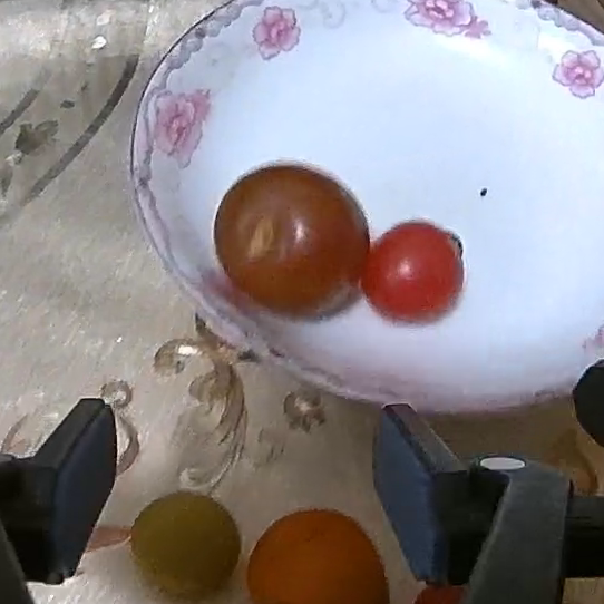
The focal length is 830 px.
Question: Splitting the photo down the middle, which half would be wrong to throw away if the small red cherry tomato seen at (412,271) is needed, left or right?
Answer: right

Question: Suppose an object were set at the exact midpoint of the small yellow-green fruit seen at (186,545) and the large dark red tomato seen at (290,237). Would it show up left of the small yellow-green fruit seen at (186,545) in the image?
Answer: no

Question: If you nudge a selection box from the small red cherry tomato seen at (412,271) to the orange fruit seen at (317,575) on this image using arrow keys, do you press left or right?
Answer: left

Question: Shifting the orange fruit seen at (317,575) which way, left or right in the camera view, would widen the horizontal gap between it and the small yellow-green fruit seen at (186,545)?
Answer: right

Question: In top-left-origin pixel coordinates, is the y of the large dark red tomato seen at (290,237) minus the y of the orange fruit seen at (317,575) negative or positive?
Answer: negative

